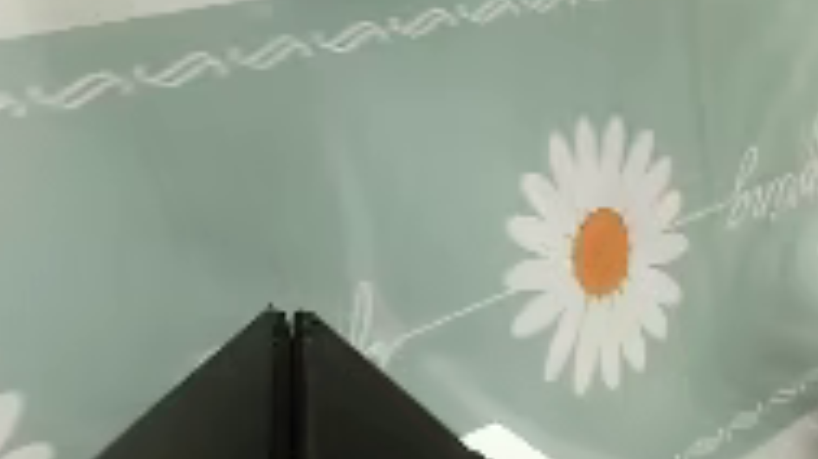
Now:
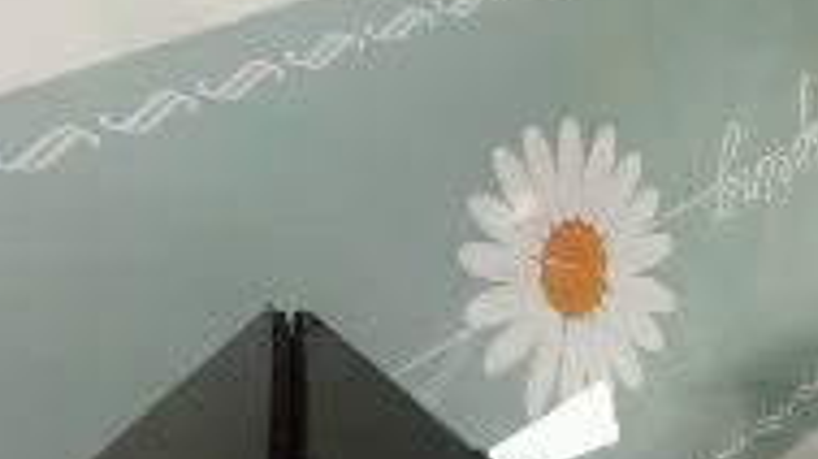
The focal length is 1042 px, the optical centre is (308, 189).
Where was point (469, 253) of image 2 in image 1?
[514, 224]
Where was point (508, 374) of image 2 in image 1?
[532, 339]
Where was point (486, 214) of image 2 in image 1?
[534, 190]
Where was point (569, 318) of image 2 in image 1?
[590, 296]
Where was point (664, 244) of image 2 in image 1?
[680, 244]
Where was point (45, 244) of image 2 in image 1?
[167, 157]
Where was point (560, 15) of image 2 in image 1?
[619, 22]
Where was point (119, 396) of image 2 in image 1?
[210, 301]
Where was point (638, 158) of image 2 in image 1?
[669, 161]
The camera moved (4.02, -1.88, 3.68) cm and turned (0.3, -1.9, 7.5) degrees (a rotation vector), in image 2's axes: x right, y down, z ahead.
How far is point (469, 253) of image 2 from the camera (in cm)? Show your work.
Match in image 1: (514, 224)
Lens distortion: small
Without the rotation = (514, 224) rotated by (-0.3, 1.9, -7.5) degrees = (553, 200)
Shift in x = 553 − 469 = 84 px
Pixels from centre = 553 − 308 = 245 px
Depth = (focal length × move right − pixels from centre × move ahead) / shift = (1042 × 4.02 − 245 × 3.68) / 84 = (4188.84 − 901.6) / 84 = 3287.24 / 84 = 39.1 cm
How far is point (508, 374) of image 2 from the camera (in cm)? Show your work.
Match in image 1: (532, 339)
Lens distortion: small
Without the rotation = (532, 339) rotated by (-0.3, 1.9, -7.5) degrees = (587, 313)
Shift in x = 587 − 508 = 79 px
Pixels from centre = 587 − 308 = 279 px
Depth = (focal length × move right − pixels from centre × move ahead) / shift = (1042 × 4.02 − 279 × 3.68) / 79 = (4188.84 − 1026.72) / 79 = 3162.12 / 79 = 40.0 cm
